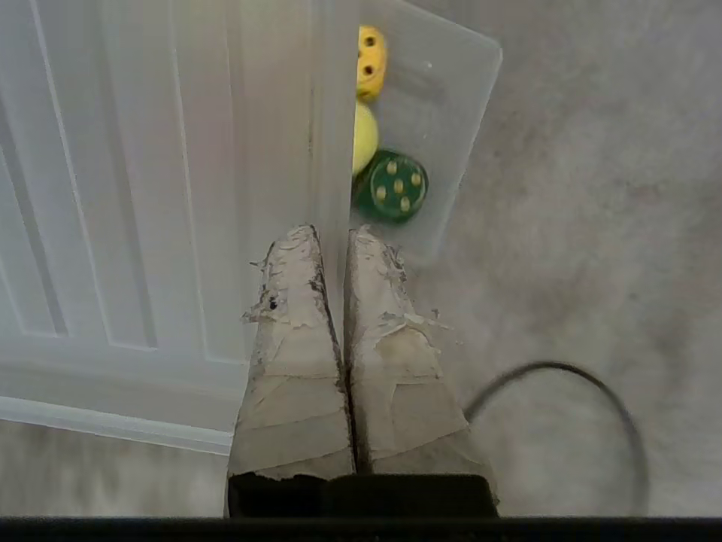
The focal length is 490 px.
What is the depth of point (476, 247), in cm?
47.2
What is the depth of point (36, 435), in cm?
42.1
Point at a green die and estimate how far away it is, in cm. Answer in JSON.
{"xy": [391, 187], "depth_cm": 40.9}
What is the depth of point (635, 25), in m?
0.49
